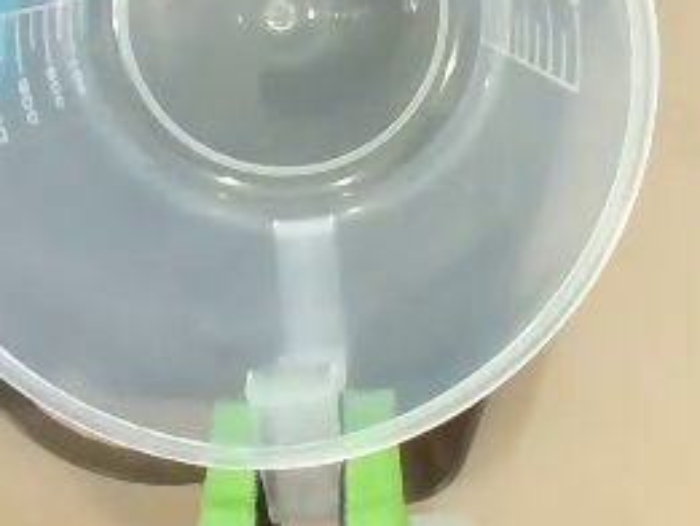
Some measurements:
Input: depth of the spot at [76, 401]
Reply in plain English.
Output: Somewhere near 11.9 cm.
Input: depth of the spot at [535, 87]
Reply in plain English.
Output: Somewhere near 14.3 cm.
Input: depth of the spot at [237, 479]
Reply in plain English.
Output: Somewhere near 12.8 cm.
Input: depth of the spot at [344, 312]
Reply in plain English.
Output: Somewhere near 15.9 cm.
